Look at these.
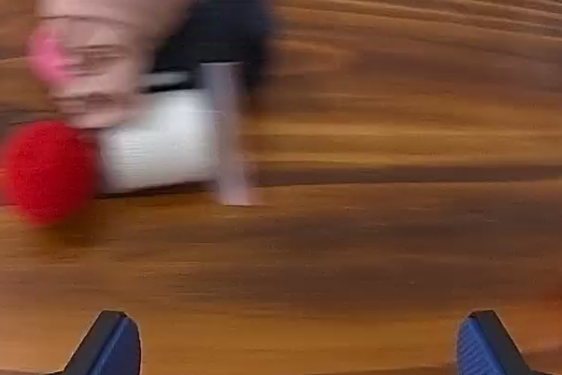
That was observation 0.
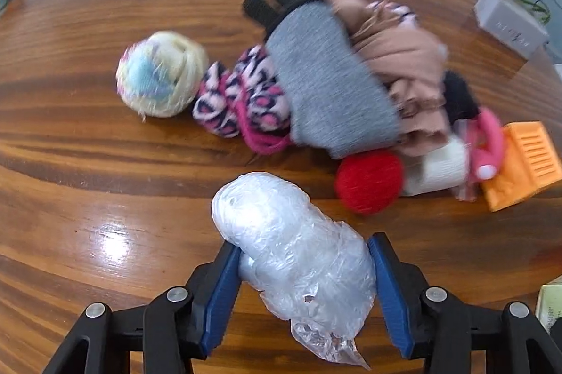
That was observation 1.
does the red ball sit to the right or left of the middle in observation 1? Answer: Right.
